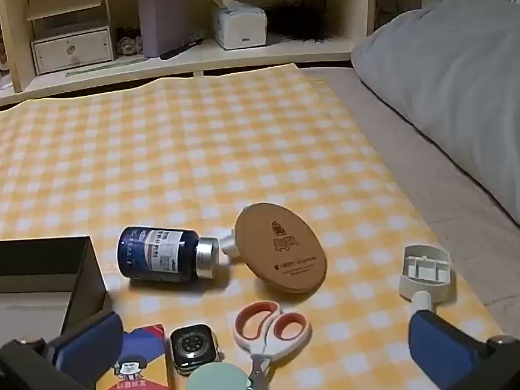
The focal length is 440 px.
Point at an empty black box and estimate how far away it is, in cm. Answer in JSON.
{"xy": [4, 268], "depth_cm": 38.5}
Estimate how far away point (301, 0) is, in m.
1.003
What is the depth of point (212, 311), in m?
0.393
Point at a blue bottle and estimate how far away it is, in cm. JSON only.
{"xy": [165, 254], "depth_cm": 39.5}
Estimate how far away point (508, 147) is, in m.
0.471
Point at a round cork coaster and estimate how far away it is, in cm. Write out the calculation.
Position in the image: (281, 250)
Edges: (240, 214), (322, 284)
Apparent size = sqrt((322 - 240)^2 + (284 - 214)^2) = 108 px
Real size ≈ 10.1 cm
Distance from the camera = focal length * real size / apparent size = 440 * 10.1 / 108 = 41.1 cm
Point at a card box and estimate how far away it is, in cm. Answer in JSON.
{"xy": [141, 378], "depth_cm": 31.2}
